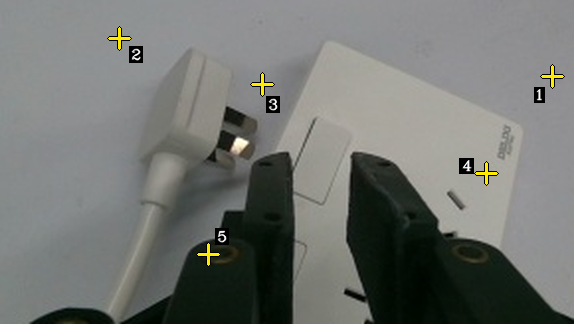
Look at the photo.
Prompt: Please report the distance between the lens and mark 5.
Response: Maybe 74 mm.

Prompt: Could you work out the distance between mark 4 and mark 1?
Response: About 91 mm, straight-line.

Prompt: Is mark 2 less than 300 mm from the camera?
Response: yes

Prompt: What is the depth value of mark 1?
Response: Around 208 mm.

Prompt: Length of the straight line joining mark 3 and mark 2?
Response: roughly 61 mm

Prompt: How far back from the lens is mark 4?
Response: About 154 mm from the camera.

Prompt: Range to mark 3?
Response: Roughly 182 mm.

